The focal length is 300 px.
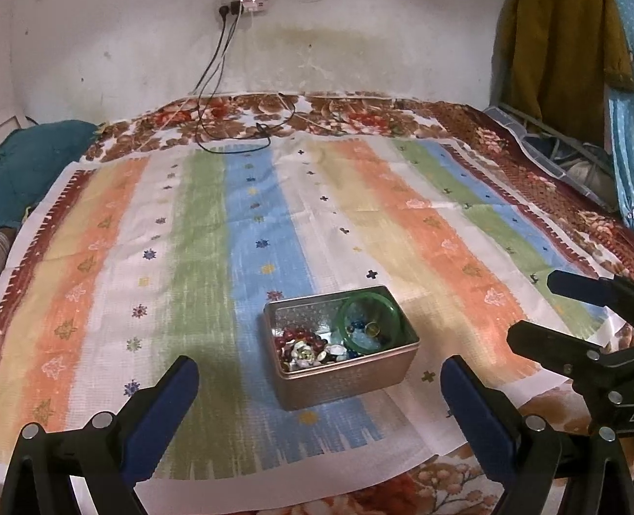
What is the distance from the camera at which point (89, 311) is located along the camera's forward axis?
1.099 ft

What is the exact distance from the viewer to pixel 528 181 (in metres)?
0.849

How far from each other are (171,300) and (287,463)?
261 mm

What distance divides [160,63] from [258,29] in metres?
0.365

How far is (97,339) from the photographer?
0.994ft

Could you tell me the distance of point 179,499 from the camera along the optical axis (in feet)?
0.563

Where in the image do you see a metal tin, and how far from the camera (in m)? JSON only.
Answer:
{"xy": [342, 350], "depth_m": 0.327}

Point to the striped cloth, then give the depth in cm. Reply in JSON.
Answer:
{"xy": [215, 246], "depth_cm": 46.6}

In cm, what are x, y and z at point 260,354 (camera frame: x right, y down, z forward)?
(-6.5, 10.9, 32.4)

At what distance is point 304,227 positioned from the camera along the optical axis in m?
0.516

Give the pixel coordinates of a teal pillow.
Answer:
(6, 179)

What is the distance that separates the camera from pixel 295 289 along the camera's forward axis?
0.411 metres

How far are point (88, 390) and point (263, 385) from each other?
0.216 metres

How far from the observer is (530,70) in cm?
84.6

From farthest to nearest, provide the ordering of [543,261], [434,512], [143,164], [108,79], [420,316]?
[108,79] > [143,164] > [543,261] > [420,316] > [434,512]

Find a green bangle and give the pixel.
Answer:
(370, 320)

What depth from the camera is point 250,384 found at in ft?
0.957

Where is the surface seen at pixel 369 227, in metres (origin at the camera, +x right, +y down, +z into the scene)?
(0.094, -0.055, 0.531)

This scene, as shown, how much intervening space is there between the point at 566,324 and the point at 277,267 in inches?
19.87

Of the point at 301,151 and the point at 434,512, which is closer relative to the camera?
the point at 434,512

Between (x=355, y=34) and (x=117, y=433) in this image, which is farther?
(x=355, y=34)
